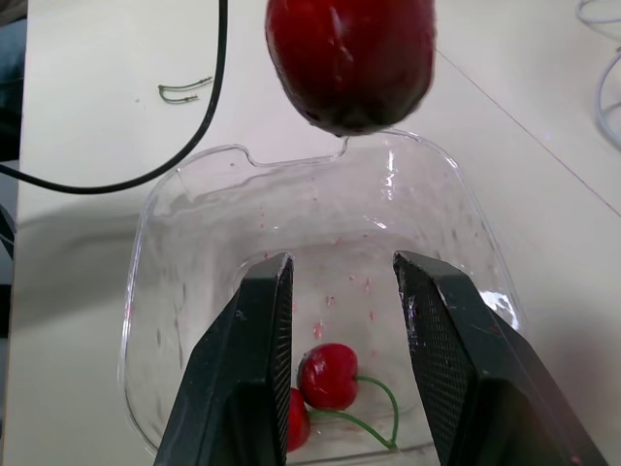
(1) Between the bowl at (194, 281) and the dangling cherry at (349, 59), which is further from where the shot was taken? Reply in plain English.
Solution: The farther one is the bowl.
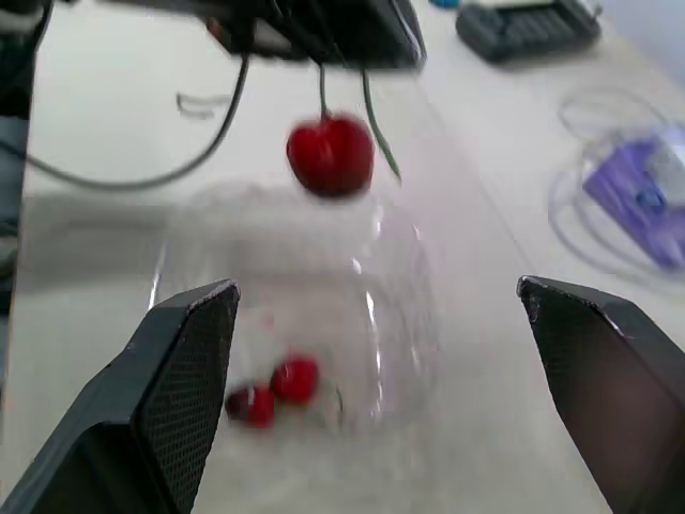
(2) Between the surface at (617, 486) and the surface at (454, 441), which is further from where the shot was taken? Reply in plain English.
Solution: The farther one is the surface at (454, 441).
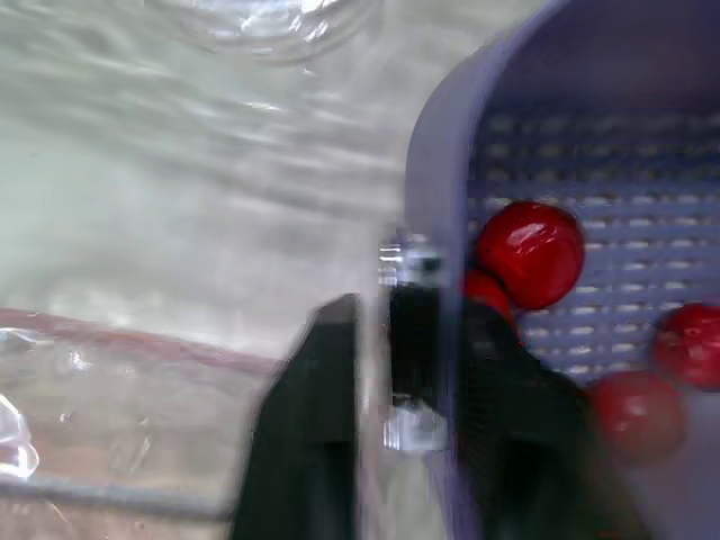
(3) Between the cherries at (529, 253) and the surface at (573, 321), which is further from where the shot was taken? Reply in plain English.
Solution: The farther one is the surface at (573, 321).
